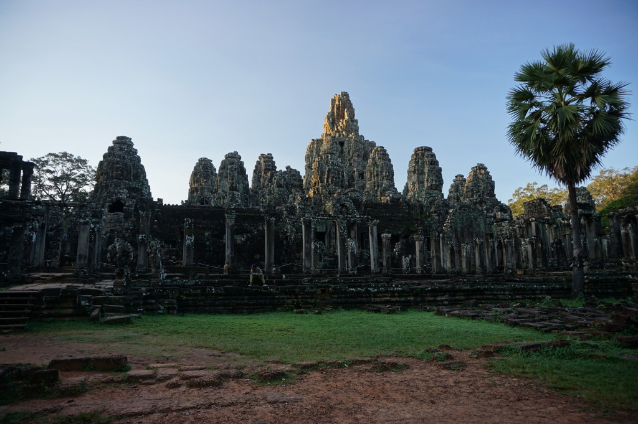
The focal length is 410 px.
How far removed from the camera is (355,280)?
1598 cm

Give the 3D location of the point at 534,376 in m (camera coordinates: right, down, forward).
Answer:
(2.63, 2.02, 5.01)

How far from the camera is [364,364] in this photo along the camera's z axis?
219 inches

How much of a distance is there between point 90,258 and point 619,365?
71.6 ft

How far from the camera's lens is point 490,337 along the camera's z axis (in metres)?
7.66

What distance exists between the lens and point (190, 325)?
896cm

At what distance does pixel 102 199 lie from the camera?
77.7 feet

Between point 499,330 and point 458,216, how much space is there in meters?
18.6

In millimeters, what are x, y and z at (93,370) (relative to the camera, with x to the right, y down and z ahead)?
(-2733, 1915, 4961)

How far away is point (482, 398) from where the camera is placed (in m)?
4.34

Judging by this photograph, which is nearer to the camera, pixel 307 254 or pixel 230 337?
pixel 230 337

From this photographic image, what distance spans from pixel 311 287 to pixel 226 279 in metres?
3.46

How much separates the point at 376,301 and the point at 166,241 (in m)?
18.8

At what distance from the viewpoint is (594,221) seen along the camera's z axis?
27.3 meters

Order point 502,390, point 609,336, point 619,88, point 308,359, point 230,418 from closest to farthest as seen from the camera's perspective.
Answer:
point 230,418
point 502,390
point 308,359
point 609,336
point 619,88

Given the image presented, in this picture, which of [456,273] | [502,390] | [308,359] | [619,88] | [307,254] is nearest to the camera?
[502,390]

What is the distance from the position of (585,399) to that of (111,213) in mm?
24966

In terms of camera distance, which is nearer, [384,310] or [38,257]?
[384,310]

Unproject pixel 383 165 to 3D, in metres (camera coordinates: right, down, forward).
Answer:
(7.09, -5.14, 45.06)

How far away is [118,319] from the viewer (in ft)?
28.6

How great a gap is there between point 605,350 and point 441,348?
7.92 feet

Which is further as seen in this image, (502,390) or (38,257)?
(38,257)

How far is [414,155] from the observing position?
44.3m
